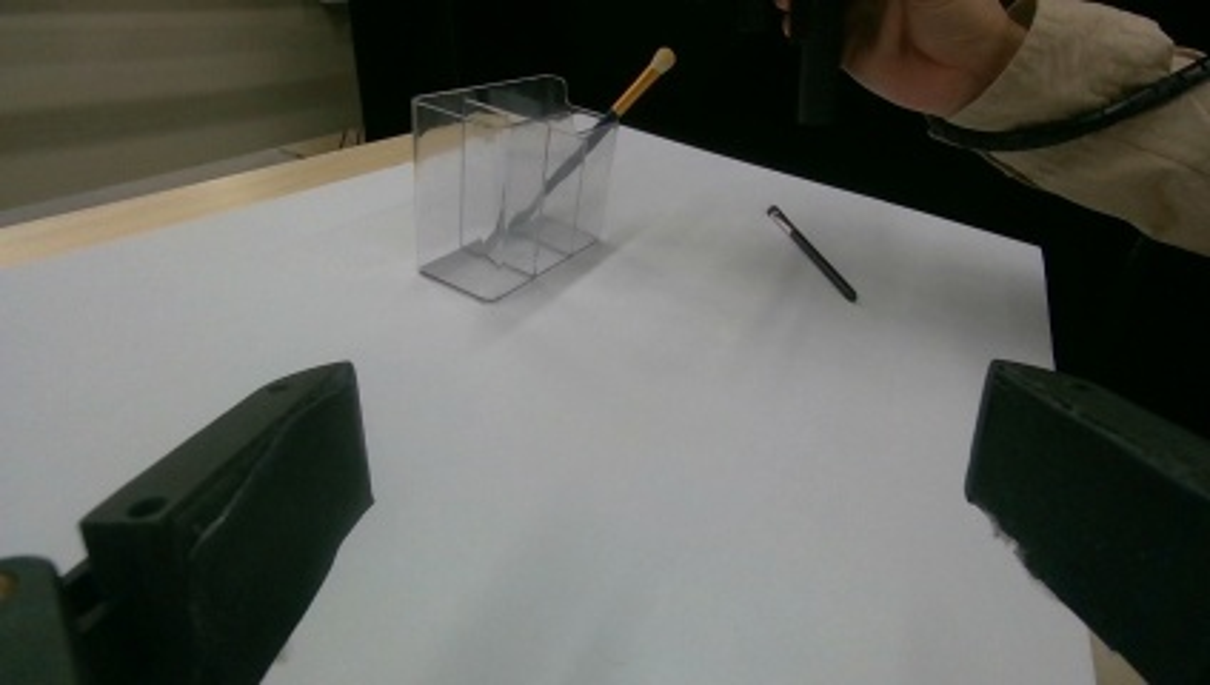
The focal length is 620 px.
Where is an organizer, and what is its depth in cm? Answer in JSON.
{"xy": [506, 186], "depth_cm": 32.3}
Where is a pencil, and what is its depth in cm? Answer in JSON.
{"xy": [811, 255], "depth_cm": 47.0}
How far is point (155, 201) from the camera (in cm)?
44.4
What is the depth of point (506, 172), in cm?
31.8
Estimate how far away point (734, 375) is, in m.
0.332
